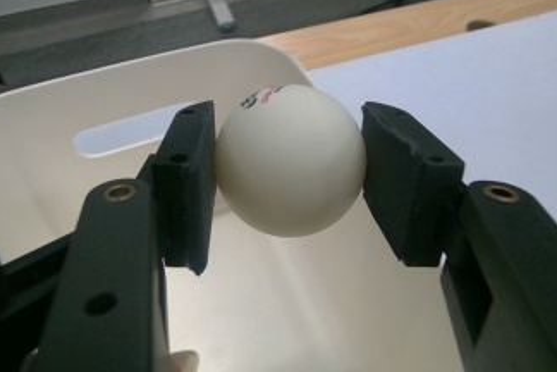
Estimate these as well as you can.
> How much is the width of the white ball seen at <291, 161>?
0.042 m
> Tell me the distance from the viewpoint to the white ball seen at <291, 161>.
0.098 m
